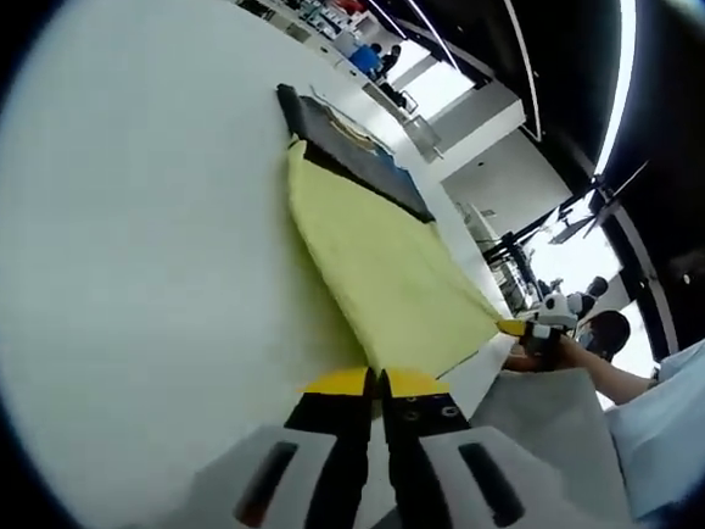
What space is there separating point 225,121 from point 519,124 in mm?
5179

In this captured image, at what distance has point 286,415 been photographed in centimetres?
11.2

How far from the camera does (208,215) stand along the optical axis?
0.137 m

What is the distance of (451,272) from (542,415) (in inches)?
10.66

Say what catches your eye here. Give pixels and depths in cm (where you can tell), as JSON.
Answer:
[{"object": "yellow garment", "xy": [380, 260], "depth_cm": 24.6}, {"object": "dark template", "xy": [348, 144]}]

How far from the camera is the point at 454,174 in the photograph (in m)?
4.718

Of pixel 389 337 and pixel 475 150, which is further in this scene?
pixel 475 150

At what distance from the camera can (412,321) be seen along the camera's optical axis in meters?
0.227

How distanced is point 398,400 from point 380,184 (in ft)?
1.067

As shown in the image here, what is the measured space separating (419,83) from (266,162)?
6.181 meters

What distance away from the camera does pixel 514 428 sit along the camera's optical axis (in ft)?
0.764

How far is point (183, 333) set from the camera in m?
0.096

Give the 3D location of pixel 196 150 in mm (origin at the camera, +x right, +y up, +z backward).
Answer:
(-116, 82, -149)

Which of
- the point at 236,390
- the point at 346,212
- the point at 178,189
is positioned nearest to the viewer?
the point at 236,390

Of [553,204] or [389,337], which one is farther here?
[553,204]

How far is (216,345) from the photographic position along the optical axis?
10.6 cm

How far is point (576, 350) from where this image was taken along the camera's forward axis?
328mm

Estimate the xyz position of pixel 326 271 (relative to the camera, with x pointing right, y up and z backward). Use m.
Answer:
(-0.018, -0.005, -0.177)
